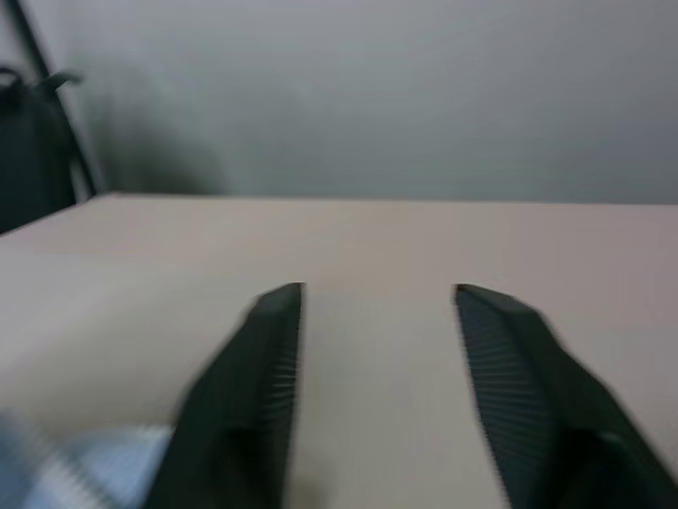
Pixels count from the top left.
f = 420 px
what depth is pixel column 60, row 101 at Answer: 821 mm
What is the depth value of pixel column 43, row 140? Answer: 764 mm
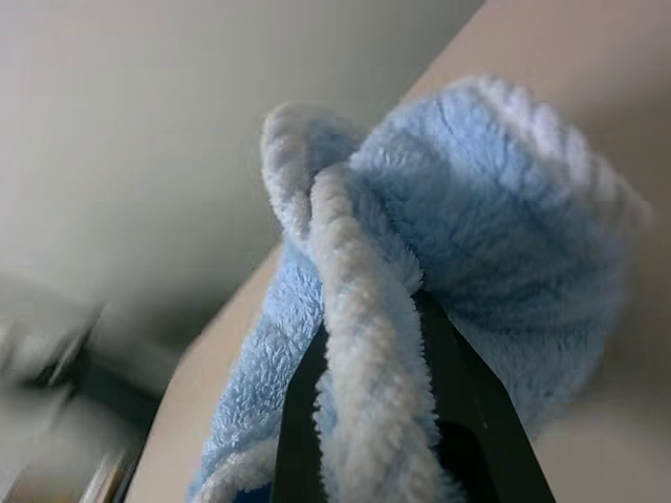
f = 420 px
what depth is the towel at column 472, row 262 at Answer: 79 mm
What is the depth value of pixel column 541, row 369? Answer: 89 mm
